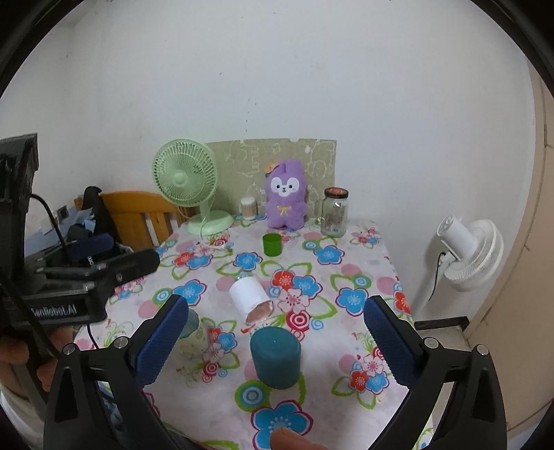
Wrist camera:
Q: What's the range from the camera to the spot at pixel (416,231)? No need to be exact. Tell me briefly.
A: Close to 725 mm.
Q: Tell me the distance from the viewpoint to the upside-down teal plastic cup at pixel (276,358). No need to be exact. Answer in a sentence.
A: It's about 215 mm away.
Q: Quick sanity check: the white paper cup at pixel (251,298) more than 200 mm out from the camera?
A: Yes
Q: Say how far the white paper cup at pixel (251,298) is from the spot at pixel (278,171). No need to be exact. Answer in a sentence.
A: I'd say 457 mm.
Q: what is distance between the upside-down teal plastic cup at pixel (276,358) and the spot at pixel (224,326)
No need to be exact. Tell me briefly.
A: Looks like 191 mm.
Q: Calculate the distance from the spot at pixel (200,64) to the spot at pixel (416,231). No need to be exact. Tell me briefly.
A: Approximately 1043 mm.
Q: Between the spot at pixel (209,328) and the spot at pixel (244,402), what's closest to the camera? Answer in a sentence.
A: The nearer one is the spot at pixel (244,402).
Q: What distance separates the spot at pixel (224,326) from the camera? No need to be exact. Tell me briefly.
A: 375 mm or so.
